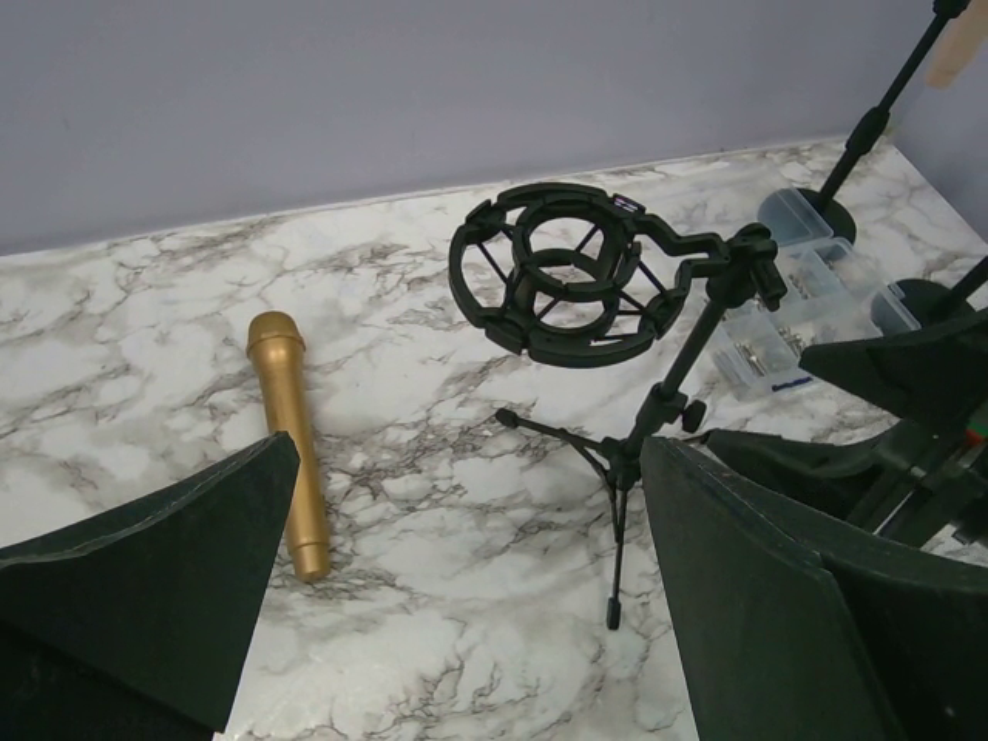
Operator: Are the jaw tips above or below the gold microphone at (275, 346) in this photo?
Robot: below
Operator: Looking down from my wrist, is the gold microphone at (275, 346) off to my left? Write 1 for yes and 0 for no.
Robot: 1
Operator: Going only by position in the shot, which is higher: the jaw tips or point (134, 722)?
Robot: the jaw tips
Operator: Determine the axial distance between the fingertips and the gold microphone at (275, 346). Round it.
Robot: 0.27 m
